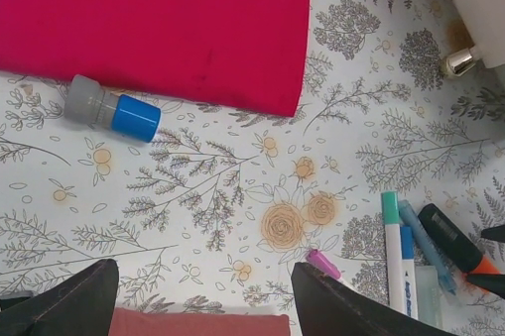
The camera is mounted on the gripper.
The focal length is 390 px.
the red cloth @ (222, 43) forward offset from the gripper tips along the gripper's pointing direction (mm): 223
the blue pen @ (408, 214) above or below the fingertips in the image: above
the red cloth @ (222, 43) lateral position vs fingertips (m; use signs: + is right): 0.012
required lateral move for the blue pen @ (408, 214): right
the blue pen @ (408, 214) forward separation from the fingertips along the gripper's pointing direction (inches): 6.1
